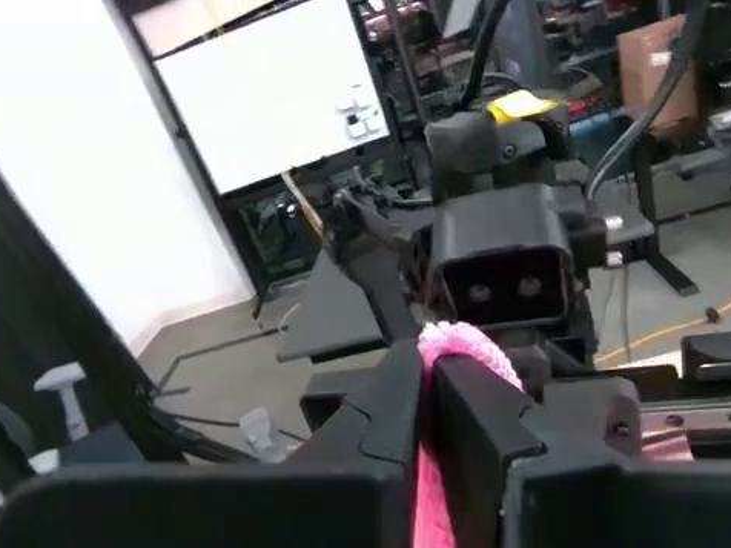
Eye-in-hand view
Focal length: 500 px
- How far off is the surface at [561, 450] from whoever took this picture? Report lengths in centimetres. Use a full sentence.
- The range from the camera to the surface at [561, 450] is 6.0 centimetres.
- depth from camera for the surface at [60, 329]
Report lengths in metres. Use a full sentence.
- The distance from the camera to the surface at [60, 329] is 0.592 metres.
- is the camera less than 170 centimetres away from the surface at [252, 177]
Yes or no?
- No.
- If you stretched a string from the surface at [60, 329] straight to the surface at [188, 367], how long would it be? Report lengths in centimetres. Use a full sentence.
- The vector from the surface at [60, 329] to the surface at [188, 367] has a length of 306.9 centimetres.
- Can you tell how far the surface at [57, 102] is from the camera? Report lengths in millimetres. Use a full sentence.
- The distance between the lens and the surface at [57, 102] is 2893 millimetres.
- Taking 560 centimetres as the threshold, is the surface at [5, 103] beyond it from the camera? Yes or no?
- No.
